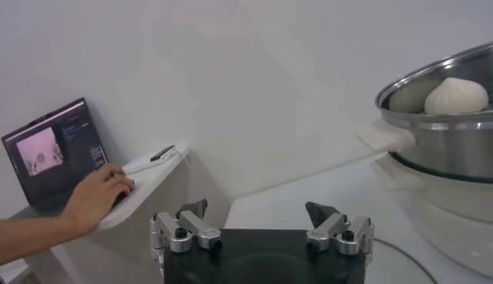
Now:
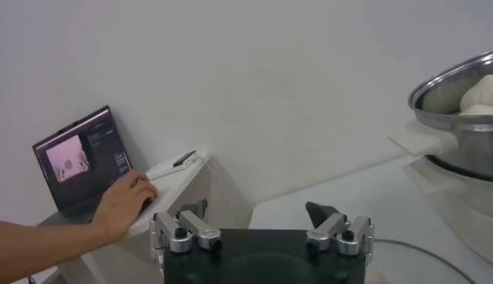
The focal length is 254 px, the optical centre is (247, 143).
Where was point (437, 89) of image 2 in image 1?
[403, 90]
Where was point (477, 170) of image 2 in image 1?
[431, 167]
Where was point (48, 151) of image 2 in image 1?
[18, 144]
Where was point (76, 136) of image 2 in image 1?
[49, 129]
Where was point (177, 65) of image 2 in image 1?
[156, 59]
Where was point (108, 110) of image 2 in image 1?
[84, 102]
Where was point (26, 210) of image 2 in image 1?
out of view
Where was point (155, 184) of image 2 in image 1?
[132, 179]
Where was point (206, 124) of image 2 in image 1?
[184, 119]
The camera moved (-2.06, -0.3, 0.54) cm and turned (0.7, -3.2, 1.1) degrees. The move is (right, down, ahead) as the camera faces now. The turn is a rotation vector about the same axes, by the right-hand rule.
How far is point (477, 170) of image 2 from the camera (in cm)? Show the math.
Same point in image 1: (431, 167)
Lens distortion: small
Without the rotation = (431, 167) rotated by (-0.7, 3.2, -1.1) degrees = (454, 167)
Disparity in x = 454 − 477 = -23 px
Pixels from centre = 454 − 247 = 207 px
Depth = (focal length × move right − pixels from centre × move ahead) / disparity = (254 × (-2.06) − 207 × 0.54) / (-23) = (-523.24 − 111.78) / (-23) = -635.02 / (-23) = 27.6 cm
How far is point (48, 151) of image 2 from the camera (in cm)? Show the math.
Same point in image 1: (18, 144)
Lens distortion: small
Without the rotation = (18, 144) rotated by (-0.7, 3.2, -1.1) degrees = (43, 151)
Disparity in x = 43 − 48 = -5 px, too small to triangulate
Depth by eye ≈ 81.6 cm
